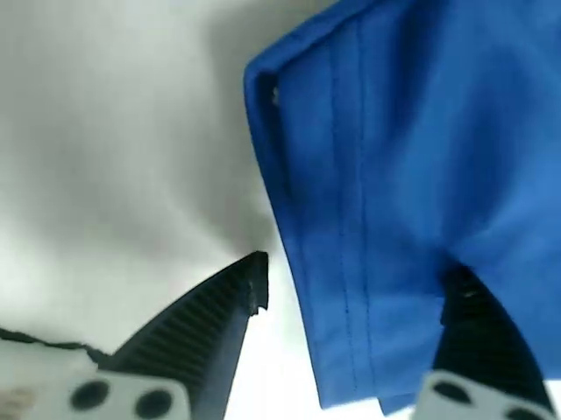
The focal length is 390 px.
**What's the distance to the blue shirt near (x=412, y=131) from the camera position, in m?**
0.105 m

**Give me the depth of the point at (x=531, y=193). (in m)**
0.111 m

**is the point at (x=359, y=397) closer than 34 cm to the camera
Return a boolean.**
true

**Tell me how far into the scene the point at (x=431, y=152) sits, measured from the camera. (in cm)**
10.9 cm

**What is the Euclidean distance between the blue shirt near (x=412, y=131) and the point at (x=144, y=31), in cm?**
7.2 cm

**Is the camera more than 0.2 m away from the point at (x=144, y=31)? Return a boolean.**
false

